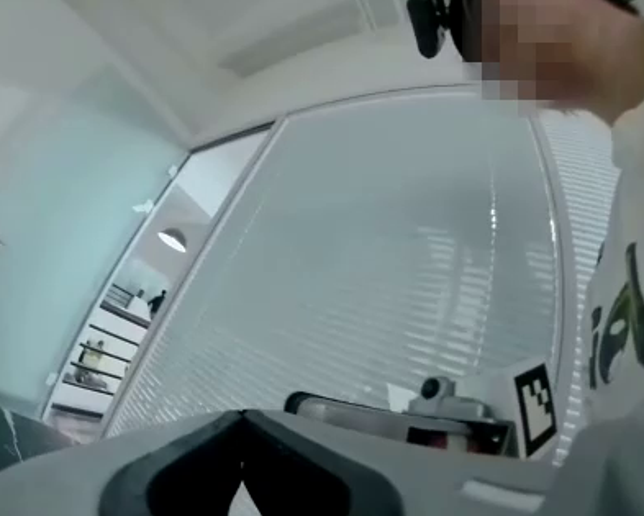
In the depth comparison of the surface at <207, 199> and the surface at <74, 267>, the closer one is the surface at <74, 267>.
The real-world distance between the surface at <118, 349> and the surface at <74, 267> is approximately 105.2 centimeters.
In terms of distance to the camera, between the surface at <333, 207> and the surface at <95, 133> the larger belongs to the surface at <95, 133>.
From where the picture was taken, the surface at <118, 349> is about 163.9 centimeters away.
